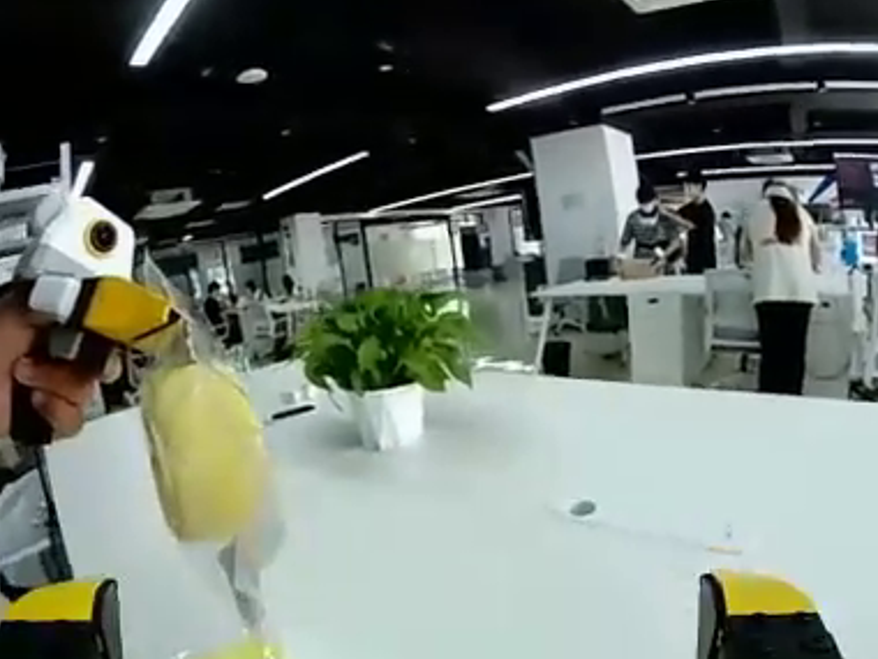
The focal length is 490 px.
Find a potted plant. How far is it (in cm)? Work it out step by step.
Pixel: (384, 345)
Edge pixels: (347, 395), (454, 300)
Span in the image = sqrt((454 - 347)^2 + (395 - 300)^2) = 143 px
Physical span: about 27.4 cm
Depth = focal length * physical span / span in the image = 490 * 27.4 / 143 = 93.9 cm
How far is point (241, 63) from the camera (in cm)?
281.1
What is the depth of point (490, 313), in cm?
547.0
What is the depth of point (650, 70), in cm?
298.6
